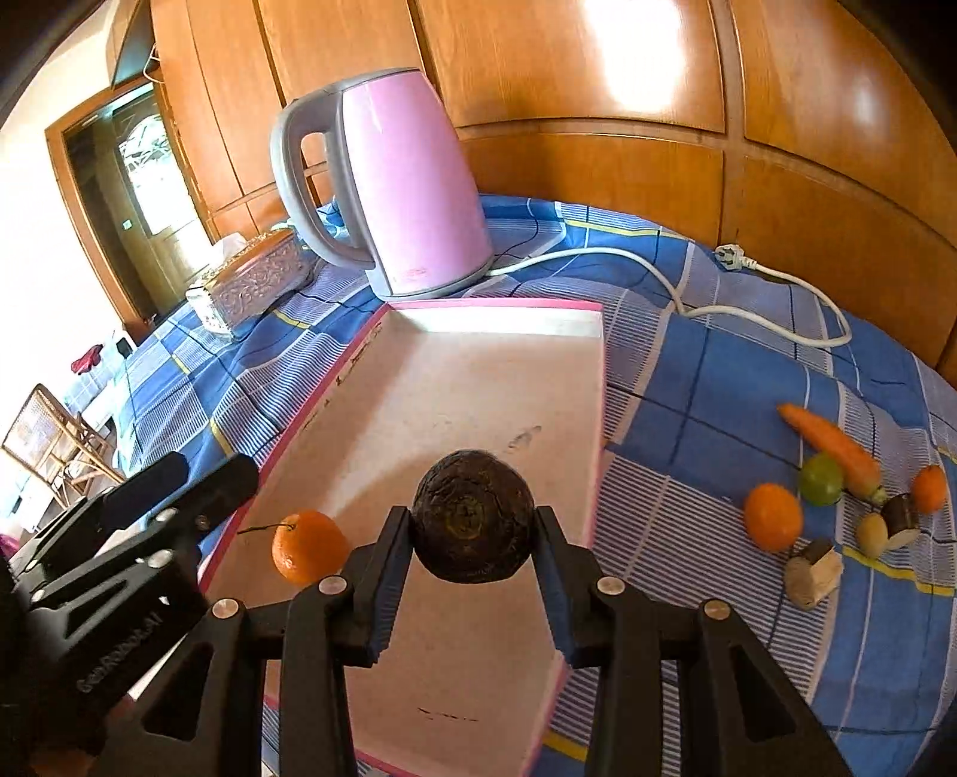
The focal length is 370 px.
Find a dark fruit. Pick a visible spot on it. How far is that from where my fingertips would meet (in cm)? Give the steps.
Where the fingertips would meet: at (473, 518), depth ~ 12.9 cm
Dark fruit: at (473, 508), depth ~ 10.9 cm
Forward = object depth - fingertip depth = 10.9 - 12.9 = -2.0 cm
Right of the fingertips ~ 0.0 cm
Down from the fingertips ~ -0.9 cm
Total distance = sqrt(forward**2 + right**2 + down**2) = sqrt((-2.0)**2 + 0.0**2 + (-0.9)**2) = 2.2 cm
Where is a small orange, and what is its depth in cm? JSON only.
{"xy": [310, 548], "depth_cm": 15.8}
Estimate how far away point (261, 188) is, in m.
0.714
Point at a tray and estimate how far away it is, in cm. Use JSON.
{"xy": [433, 379], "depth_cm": 27.3}
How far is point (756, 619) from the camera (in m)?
0.122
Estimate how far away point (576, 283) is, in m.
0.308
